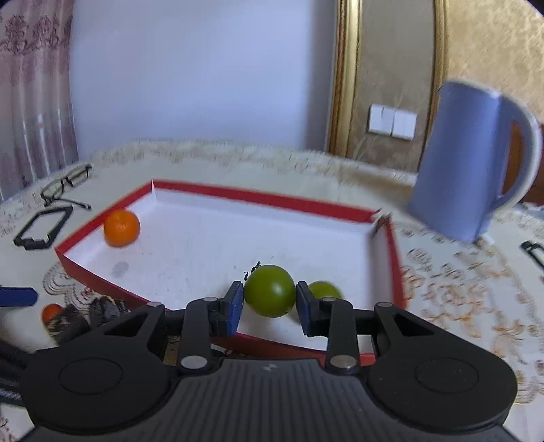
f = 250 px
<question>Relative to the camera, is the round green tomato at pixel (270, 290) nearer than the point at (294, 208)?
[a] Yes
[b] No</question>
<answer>a</answer>
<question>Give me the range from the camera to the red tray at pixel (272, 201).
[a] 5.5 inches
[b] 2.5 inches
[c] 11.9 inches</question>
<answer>c</answer>
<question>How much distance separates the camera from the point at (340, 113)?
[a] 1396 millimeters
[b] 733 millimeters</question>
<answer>b</answer>
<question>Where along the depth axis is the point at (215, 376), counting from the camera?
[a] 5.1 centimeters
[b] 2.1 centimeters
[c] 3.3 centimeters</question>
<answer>a</answer>
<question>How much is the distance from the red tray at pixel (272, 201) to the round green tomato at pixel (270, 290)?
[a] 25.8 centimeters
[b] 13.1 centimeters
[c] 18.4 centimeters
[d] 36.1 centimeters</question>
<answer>c</answer>
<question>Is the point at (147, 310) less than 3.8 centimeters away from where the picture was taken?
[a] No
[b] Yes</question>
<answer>a</answer>
